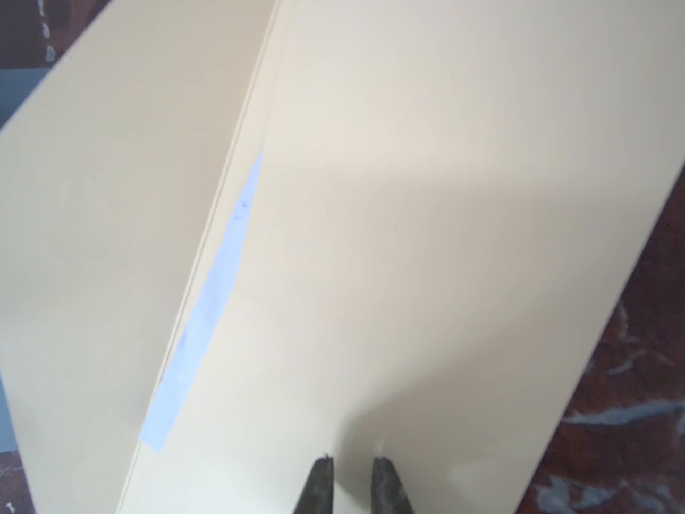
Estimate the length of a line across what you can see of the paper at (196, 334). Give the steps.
Physical span ≈ 8.5 cm
Opposite edges: (149, 445), (251, 206)
Apparent span = sqrt((251 - 149)^2 + (445 - 206)^2) = 260 px
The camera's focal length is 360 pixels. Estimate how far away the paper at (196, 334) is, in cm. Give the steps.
Distance from the camera = focal length * physical span / apparent span = 360 * 8.5 / 260 = 11.8 cm
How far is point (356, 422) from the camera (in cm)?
9.8
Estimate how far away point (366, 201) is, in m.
0.095
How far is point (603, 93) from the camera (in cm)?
7.9
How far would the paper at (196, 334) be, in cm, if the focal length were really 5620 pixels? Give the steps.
Distance from the camera = focal length * physical span / apparent span = 5620 * 8.5 / 260 = 183.7 cm
